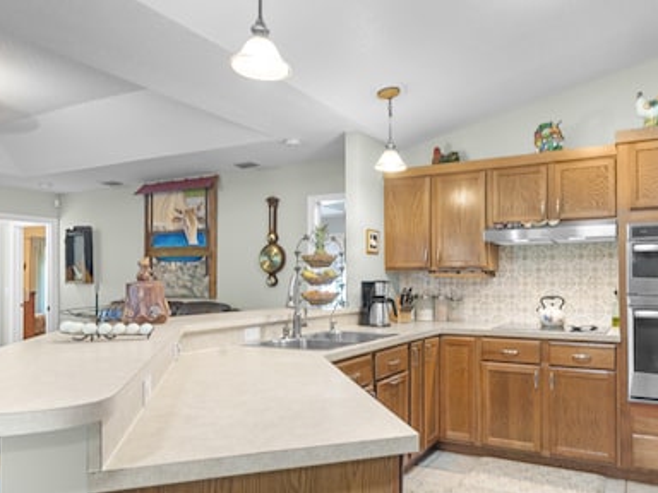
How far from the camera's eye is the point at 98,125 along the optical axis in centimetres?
495

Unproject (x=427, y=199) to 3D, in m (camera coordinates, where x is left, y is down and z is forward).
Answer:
(-0.79, -0.37, 3.77)

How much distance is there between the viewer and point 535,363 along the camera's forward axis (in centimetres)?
297

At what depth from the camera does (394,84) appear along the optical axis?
3085 millimetres

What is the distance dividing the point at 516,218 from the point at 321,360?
1.99m

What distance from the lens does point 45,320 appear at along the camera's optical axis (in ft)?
25.3

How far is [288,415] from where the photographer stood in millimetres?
1281

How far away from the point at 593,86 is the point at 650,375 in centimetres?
212

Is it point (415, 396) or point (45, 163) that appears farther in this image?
point (45, 163)

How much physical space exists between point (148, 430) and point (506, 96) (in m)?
3.26

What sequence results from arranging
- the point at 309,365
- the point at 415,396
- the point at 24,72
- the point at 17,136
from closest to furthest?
the point at 309,365 < the point at 415,396 < the point at 24,72 < the point at 17,136

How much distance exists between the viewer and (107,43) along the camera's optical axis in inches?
96.2

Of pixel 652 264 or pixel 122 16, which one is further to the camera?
pixel 652 264

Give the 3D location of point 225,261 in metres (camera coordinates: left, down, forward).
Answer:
(1.06, 0.17, 5.53)

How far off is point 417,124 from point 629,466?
9.12 ft

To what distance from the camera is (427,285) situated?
13.5 feet

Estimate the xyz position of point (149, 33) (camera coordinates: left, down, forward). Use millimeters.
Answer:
(751, -924, 2345)

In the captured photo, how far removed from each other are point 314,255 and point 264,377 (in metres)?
1.39

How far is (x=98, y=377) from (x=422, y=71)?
2.48 meters

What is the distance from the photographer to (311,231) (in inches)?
195

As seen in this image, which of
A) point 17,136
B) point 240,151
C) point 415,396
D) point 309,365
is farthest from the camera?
point 17,136

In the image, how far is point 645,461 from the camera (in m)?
2.57
